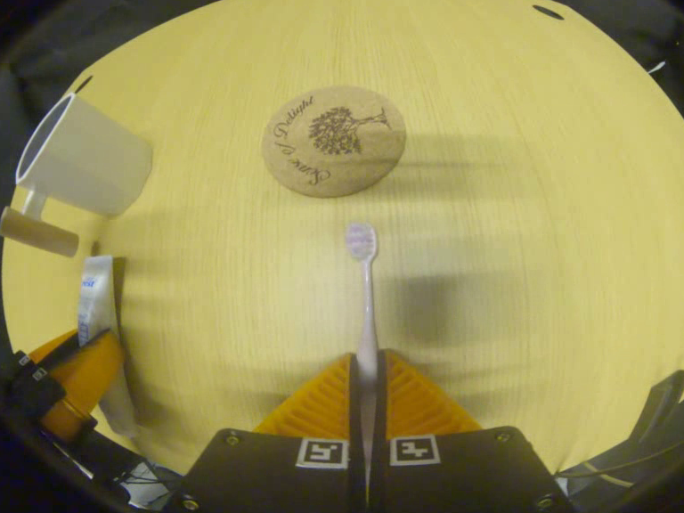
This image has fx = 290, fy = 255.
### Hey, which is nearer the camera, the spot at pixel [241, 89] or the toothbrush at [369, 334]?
The toothbrush at [369, 334].

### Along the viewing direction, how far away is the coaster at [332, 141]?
Approx. 18.0 cm.

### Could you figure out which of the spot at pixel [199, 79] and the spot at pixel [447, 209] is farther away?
The spot at pixel [199, 79].

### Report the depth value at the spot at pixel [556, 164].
Approx. 16.0 cm.

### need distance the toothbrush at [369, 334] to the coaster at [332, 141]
Approx. 13.9 cm.

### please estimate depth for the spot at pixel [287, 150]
Approx. 18.3 cm.

